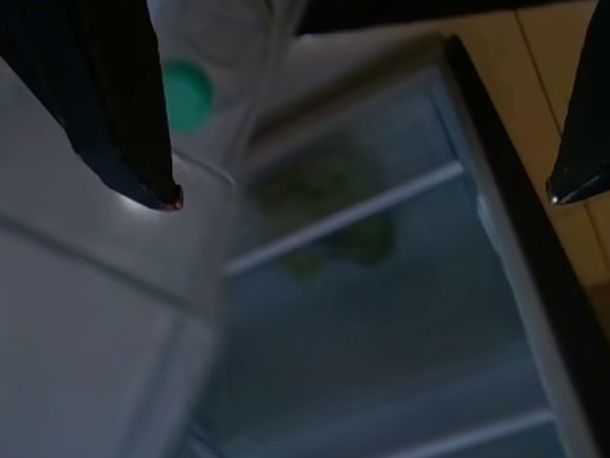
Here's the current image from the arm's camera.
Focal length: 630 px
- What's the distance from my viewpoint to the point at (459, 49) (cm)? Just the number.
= 75.5
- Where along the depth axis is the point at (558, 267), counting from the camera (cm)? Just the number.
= 40.0
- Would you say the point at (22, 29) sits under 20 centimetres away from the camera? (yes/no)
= yes
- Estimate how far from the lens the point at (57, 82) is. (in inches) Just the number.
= 3.0
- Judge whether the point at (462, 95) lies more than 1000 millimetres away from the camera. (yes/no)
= no
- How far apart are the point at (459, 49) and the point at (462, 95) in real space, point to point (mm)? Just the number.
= 126
